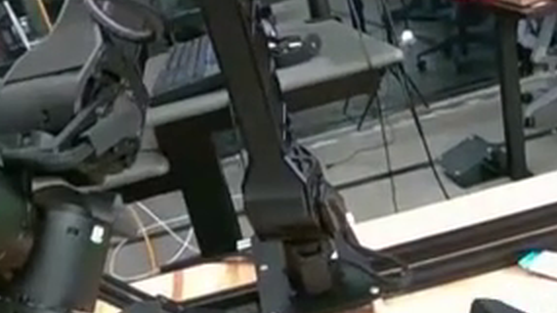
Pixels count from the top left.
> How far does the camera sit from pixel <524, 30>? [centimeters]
329.6 centimeters, roughly.
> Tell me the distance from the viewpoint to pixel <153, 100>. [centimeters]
About 108.1 centimeters.
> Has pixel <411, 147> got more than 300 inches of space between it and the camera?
No
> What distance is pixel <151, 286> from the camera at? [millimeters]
Looks like 808 millimeters.
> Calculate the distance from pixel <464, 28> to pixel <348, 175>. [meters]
Roughly 1.338 meters in a straight line.
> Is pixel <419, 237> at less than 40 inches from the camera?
Yes
